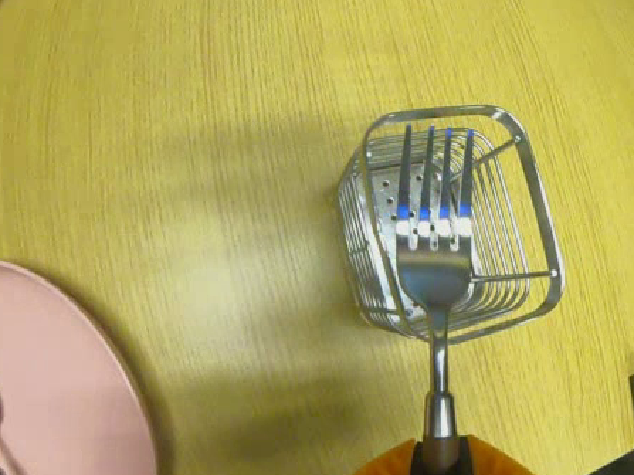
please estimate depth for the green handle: not found
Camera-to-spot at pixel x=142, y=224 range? about 0.273 m
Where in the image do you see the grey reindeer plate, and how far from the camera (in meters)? not found
